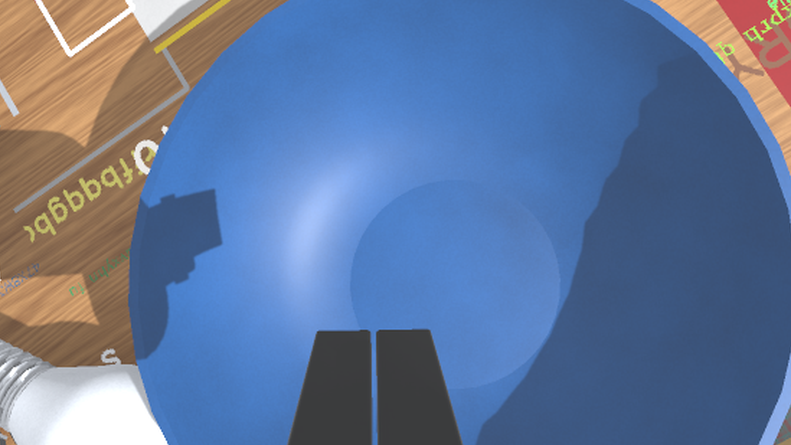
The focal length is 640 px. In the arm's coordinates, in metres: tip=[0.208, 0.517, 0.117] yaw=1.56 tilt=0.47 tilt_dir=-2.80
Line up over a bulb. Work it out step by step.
Bulb: at (74, 429)
Where the gripper would land: (428, 323)
Gap right in the picture ≈ -0.104 m
Gap up in the picture ≈ -0.029 m
Picture right, in the arm's axes = (cos(yaw), sin(yaw)) = (cos(1.56), sin(1.56)) = (0.011, 1.000)
Picture up, in the arm's axes = (-sin(yaw), cos(yaw)) = (-1.000, 0.011)
Move = gap right × picture right + gap up × picture up = -0.104 × (0.011, 1.000) + (-0.029) × (-1.000, 0.011) = (0.028, -0.104) m
Goal = tip + move = (0.208, 0.517) + (0.028, -0.104) = (0.236, 0.413) m
Distance to move = √(0.028² + (-0.104)²) = 0.108 m
Lined up to begin with (within 0.02 m)? 0.108 ≥ 0.02, so no
